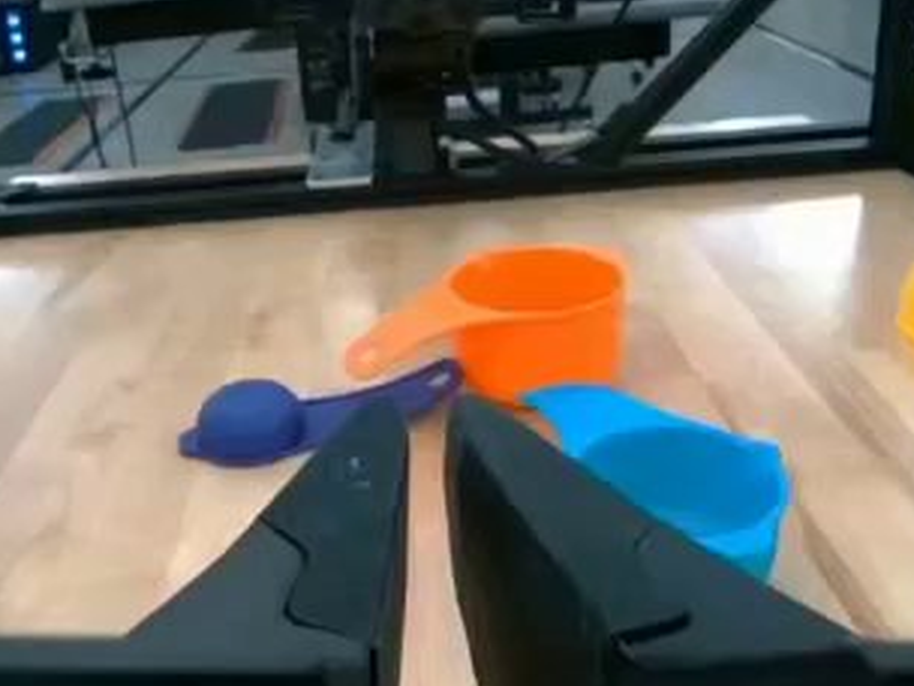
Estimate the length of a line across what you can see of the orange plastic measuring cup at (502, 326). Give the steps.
True size ≈ 11.3 cm
Opposite edges: (377, 326), (623, 326)
Size in pixels = 623 − 377 = 246 px
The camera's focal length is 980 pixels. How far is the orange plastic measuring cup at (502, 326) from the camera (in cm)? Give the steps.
Distance = focal length × true size ÷ size in pixels = 980 × 11.3 ÷ 246 = 45.0 cm
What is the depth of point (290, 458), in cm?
43.5
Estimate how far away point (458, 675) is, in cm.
30.7
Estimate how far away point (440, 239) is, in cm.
67.7
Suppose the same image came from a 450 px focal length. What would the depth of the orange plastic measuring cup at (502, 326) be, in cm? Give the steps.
Distance = focal length × true size ÷ size in pixels = 450 × 11.3 ÷ 246 = 20.7 cm
